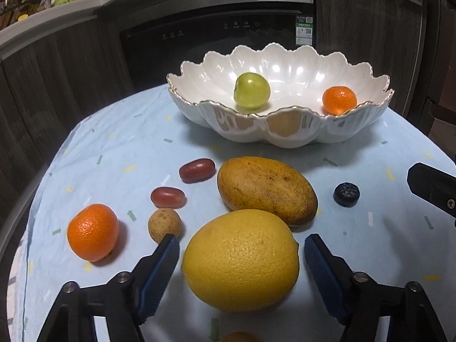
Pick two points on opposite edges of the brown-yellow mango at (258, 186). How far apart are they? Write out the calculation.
True size: about 7.3 cm
Edges: (217, 175), (317, 202)
Apparent size = sqrt((317 - 217)^2 + (202 - 175)^2) = 104 px
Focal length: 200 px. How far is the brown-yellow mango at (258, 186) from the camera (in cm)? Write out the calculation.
Distance from the camera = focal length * true size / apparent size = 200 * 7.3 / 104 = 14.0 cm
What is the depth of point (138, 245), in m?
0.139
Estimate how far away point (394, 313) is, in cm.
5.2
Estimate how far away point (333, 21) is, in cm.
35.3
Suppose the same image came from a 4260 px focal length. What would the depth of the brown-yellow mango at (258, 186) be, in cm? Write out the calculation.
Distance from the camera = focal length * true size / apparent size = 4260 * 7.3 / 104 = 299.0 cm
